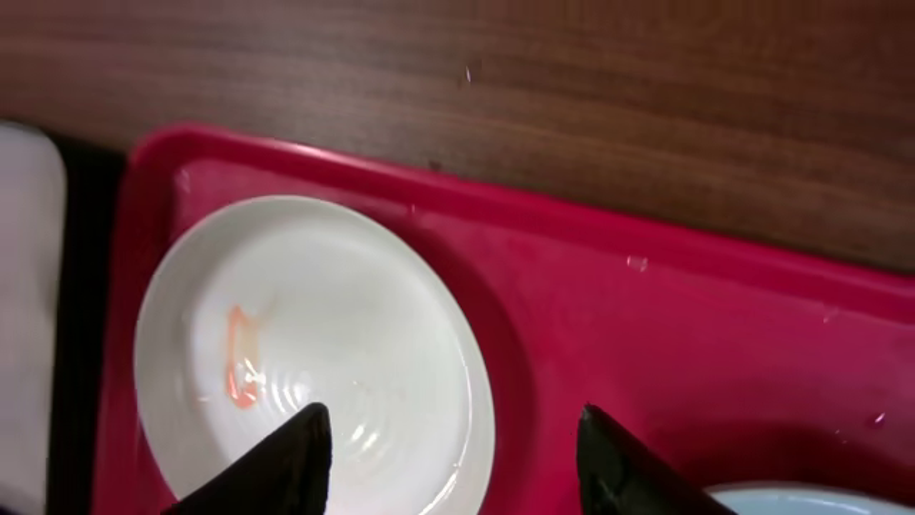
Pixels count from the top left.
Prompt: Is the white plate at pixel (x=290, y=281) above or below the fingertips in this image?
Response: above

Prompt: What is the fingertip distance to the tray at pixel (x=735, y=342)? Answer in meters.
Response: 0.130m

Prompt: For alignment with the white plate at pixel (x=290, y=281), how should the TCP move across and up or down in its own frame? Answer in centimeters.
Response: 7.8cm left; 3.1cm down

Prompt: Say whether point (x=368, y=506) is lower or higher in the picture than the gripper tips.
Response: lower

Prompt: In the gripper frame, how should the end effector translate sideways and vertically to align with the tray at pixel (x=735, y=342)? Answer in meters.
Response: 0.104m right; 0.029m down

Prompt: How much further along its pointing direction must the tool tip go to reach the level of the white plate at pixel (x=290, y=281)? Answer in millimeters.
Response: 123mm

